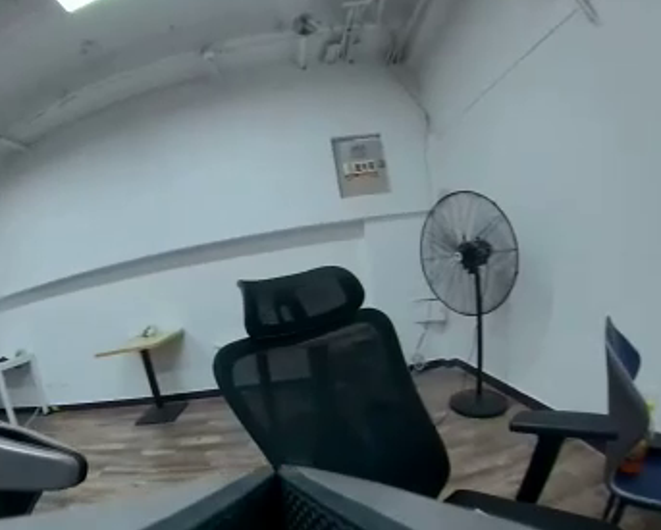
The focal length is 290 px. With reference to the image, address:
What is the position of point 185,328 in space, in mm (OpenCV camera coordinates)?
(-1335, 558, 2431)

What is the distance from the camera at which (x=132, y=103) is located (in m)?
2.405

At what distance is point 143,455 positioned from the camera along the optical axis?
1443mm

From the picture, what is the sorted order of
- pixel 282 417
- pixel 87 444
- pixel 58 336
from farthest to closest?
pixel 58 336 → pixel 87 444 → pixel 282 417

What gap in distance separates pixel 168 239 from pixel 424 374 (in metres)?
2.687

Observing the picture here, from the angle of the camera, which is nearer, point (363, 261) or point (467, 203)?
point (467, 203)

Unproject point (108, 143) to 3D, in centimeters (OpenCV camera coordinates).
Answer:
(-209.8, -130.8, 236.0)

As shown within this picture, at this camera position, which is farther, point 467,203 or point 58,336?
point 58,336

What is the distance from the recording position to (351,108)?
269.7 centimetres

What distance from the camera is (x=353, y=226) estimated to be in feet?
8.807

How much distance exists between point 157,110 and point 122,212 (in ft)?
3.447

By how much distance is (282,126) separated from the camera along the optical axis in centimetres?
260.5

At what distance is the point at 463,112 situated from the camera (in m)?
2.173

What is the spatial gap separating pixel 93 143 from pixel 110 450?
2.877m

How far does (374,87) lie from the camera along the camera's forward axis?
2.730 metres

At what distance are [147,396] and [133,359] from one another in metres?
0.403

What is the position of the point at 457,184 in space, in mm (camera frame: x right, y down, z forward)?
(1065, -696, 2435)

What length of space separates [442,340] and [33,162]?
469.9 cm

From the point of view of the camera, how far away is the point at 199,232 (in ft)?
8.133

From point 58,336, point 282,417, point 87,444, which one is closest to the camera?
point 282,417

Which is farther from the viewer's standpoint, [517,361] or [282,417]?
[517,361]

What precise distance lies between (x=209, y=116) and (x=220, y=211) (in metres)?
0.925

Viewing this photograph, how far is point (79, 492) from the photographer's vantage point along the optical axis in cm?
99.0
